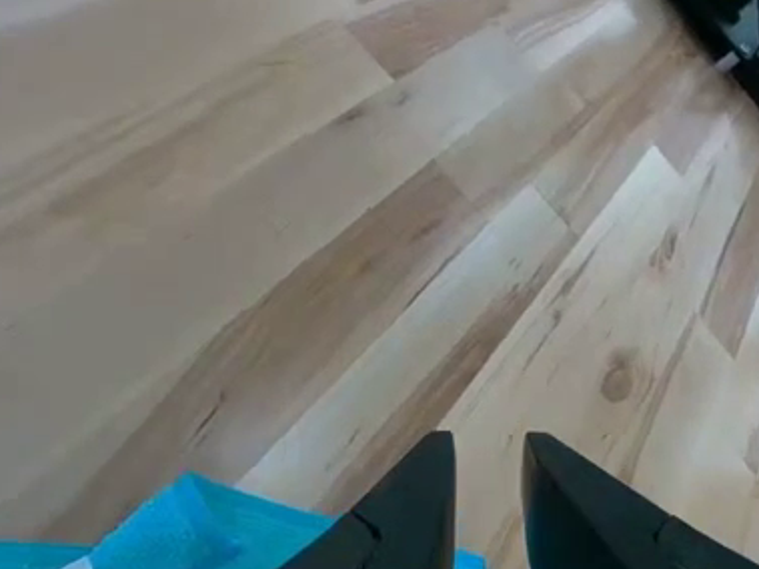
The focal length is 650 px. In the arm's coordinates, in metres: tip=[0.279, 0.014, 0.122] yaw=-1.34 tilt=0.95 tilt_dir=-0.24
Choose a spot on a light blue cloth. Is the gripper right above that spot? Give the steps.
Light blue cloth: at (205, 537)
Going straight down, the gripper lands at: (257, 565)
Offset right in the picture ≈ -0.020 m
Offset up in the picture ≈ 0.005 m
Picture right, in the arm's axes = (cos(yaw), sin(yaw)) = (cos(-1.34), sin(-1.34)) = (0.229, -0.973)
Picture up, in the arm's axes = (-sin(yaw), cos(yaw)) = (0.973, 0.229)
Move = offset right × picture right + offset up × picture up = -0.020 × (0.229, -0.973) + 0.005 × (0.973, 0.229) = (0.000, 0.021) m
New position = tip + move = (0.279, 0.014) + (0.000, 0.021) = (0.279, 0.035) m
Distance to move = √(0.000² + 0.021²) = 0.021 m
Lined up (within 0.02 m)? 0.021 ≥ 0.02, so no
